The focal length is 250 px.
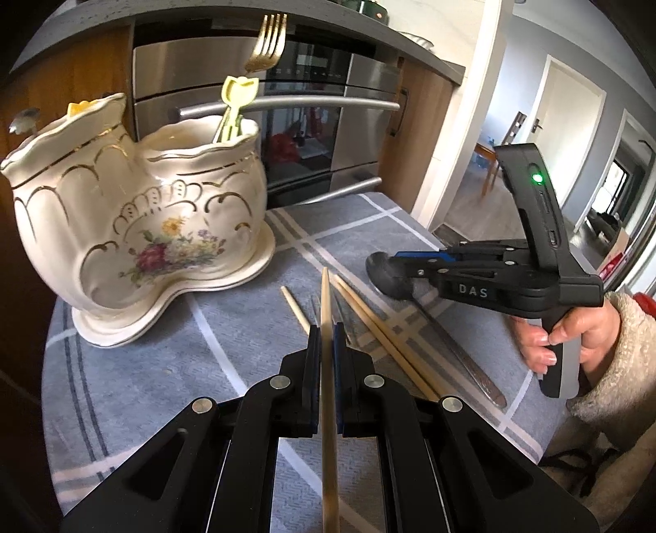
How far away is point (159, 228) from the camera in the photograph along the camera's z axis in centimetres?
11.3

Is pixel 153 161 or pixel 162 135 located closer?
pixel 153 161

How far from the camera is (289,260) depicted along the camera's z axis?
0.225 meters

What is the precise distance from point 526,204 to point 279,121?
15.47 inches

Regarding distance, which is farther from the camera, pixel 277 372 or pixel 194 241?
pixel 277 372

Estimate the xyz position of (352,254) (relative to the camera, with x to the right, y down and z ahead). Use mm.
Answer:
(23, -16, 243)

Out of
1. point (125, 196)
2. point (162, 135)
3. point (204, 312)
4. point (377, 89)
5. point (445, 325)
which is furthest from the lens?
point (377, 89)

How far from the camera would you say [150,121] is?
8.57 inches

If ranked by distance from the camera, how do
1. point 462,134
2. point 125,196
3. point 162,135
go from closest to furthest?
point 125,196
point 162,135
point 462,134

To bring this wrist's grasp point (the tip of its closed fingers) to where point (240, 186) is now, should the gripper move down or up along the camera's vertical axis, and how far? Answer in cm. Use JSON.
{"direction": "up", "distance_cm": 8.2}

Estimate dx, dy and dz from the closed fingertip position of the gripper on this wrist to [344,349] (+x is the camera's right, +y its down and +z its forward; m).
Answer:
(0.007, -0.003, -0.032)

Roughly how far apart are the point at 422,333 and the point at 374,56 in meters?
0.705

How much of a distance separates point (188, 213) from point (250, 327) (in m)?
0.091

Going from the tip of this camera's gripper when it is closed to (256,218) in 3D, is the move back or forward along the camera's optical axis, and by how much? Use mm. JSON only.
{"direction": "forward", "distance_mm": 24}

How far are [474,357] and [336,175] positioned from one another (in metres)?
0.509

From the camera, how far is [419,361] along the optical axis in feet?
0.565

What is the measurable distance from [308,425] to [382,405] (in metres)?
0.023

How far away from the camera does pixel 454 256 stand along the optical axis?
0.201 meters

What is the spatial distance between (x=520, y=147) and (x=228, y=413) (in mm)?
186

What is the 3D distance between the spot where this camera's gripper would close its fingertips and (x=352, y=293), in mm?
80

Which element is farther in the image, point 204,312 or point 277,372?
point 204,312

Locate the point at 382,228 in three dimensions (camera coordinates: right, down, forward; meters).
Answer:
(0.062, -0.049, 0.282)

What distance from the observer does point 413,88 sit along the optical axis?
1.808 ft

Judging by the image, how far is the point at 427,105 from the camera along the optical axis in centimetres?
66.5

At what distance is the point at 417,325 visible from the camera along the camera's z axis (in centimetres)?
19.4

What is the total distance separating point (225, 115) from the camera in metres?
0.140

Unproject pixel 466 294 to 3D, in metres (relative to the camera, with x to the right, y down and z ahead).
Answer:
(0.085, 0.014, 0.139)
